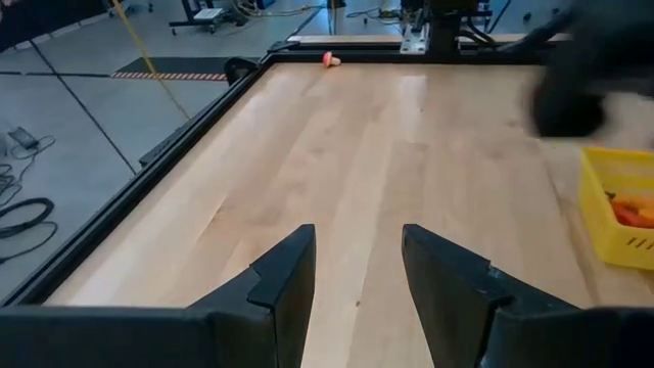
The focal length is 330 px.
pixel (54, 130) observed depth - 262.0 cm
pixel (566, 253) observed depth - 30.9 cm
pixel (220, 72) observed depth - 314.4 cm
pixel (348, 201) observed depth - 38.8 cm
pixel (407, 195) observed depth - 38.6 cm
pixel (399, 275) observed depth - 30.8 cm
